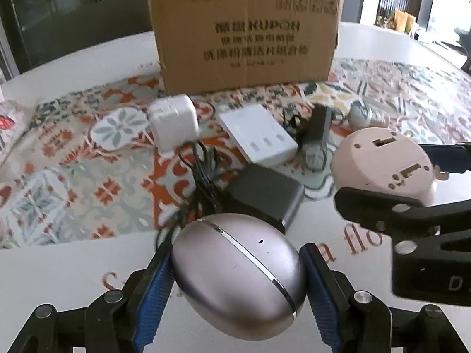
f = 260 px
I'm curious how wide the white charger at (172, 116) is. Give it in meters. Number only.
0.043

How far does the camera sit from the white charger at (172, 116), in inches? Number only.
8.7

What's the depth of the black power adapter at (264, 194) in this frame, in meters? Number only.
0.176

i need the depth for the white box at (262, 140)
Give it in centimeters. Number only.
23.1

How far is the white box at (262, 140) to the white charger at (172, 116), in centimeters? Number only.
8.5

